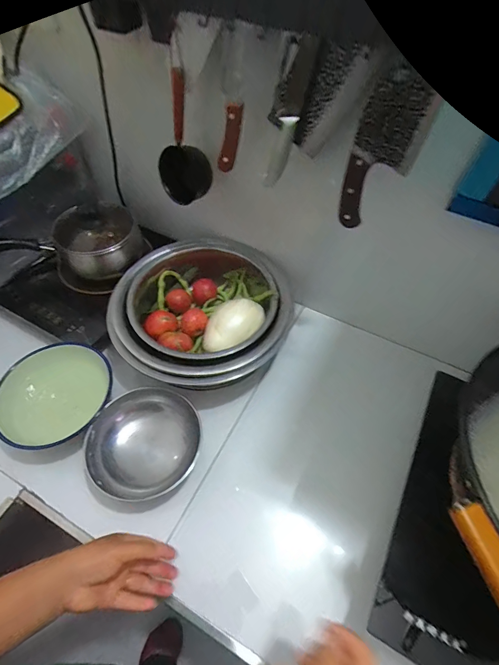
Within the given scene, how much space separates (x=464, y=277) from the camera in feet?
2.374

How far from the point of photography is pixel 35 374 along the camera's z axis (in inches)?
25.98

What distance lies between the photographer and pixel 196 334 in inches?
28.06

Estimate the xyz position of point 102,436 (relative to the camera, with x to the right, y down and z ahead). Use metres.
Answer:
(-0.249, 0.176, 0.591)

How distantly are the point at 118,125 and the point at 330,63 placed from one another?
0.431 m

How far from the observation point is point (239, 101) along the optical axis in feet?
1.623

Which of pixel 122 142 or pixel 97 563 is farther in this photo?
pixel 122 142

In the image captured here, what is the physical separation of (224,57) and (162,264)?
0.411 meters

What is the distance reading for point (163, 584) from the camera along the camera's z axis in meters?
0.459

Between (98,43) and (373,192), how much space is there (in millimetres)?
496

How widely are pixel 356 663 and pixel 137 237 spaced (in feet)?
2.556

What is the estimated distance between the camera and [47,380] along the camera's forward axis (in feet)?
2.185

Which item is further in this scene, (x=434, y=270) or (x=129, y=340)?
(x=434, y=270)

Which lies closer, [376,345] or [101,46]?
[101,46]

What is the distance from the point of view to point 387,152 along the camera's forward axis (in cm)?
44.2

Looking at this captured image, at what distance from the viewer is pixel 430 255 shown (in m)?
0.717

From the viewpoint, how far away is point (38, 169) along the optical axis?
0.699 m

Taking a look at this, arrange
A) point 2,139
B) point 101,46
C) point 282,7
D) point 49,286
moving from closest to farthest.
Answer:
point 282,7
point 101,46
point 2,139
point 49,286

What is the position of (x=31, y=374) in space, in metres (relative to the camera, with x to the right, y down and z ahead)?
(-0.411, 0.079, 0.658)

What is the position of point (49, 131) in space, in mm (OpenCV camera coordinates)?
(-413, -416, 723)

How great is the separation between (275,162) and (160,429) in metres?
0.479

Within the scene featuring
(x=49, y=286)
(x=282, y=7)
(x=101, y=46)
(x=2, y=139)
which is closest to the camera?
(x=282, y=7)

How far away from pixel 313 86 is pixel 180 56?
18.5cm
